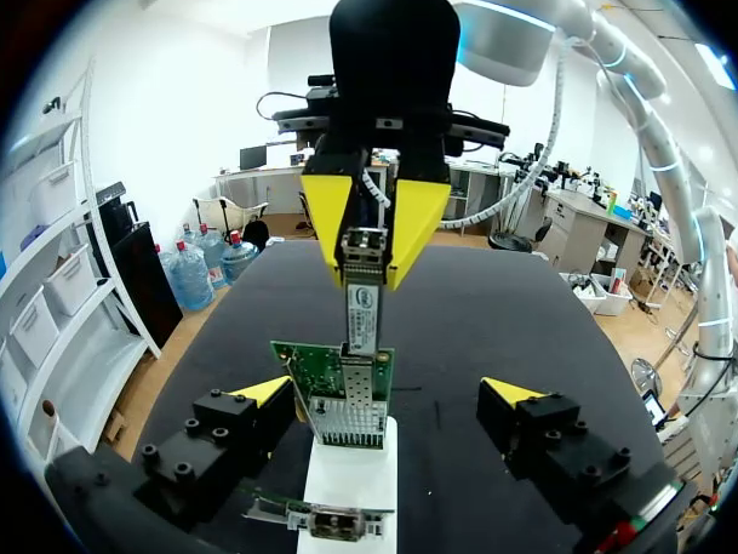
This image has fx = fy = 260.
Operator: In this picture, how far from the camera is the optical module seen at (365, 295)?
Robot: 105 mm
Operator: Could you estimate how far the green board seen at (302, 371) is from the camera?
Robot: 135 mm
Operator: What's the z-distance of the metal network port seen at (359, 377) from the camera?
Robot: 131 mm
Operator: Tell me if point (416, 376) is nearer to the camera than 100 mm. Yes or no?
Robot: no
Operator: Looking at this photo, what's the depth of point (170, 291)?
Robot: 1298 mm
